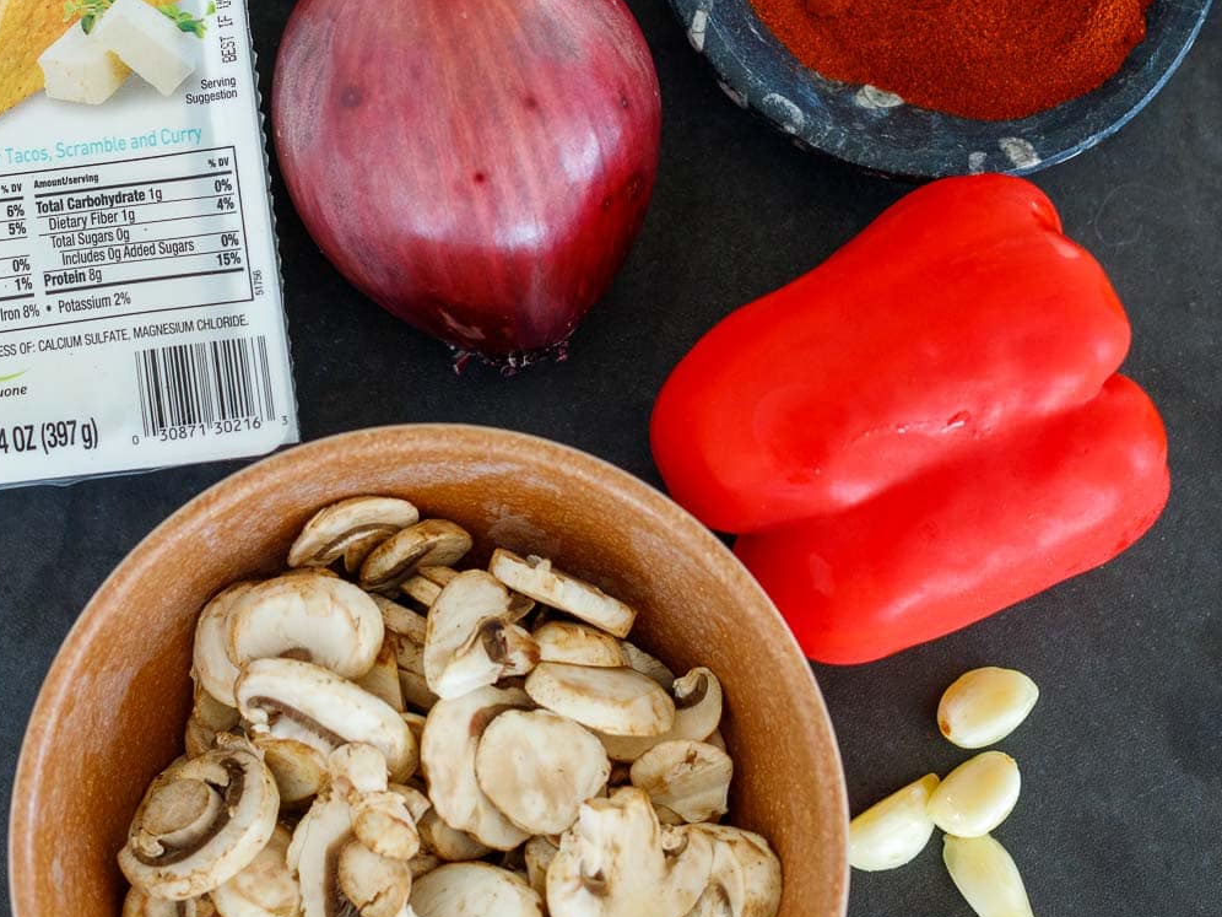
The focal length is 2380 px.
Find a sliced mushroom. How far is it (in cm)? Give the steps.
Position in the image: (320, 711)
Endpoints: (238, 683), (412, 744)
Size in the image = sqrt((412 - 238)^2 + (744 - 683)^2) = 184 px
Physical size ≈ 3.6 cm
Distance from the camera = focal length * physical size / size in the image = 2380 * 3.6 / 184 = 46.6 cm
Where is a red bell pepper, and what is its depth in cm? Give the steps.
Position in the image: (920, 421)
Endpoints: (717, 528), (1123, 319)
Size in the image = sqrt((1123 - 717)^2 + (528 - 319)^2) = 457 px
Physical size ≈ 9.9 cm
Distance from the camera = focal length * physical size / size in the image = 2380 * 9.9 / 457 = 51.6 cm
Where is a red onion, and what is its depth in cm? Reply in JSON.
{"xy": [464, 106], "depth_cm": 50.3}
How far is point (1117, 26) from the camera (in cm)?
54.3
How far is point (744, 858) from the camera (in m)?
0.466
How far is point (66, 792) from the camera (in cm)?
46.5
